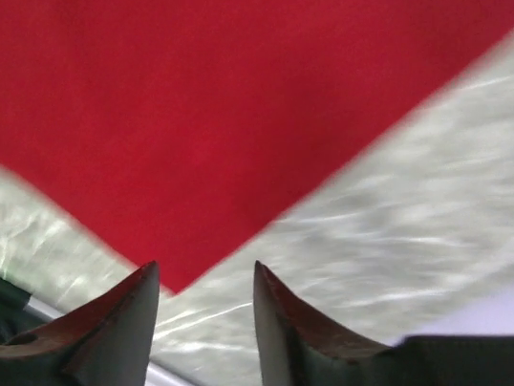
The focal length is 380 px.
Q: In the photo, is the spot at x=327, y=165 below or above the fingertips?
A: Above
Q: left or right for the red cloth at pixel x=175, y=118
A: left
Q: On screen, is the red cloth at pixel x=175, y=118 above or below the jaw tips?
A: Above
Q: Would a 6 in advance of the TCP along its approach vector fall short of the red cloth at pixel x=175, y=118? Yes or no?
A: No
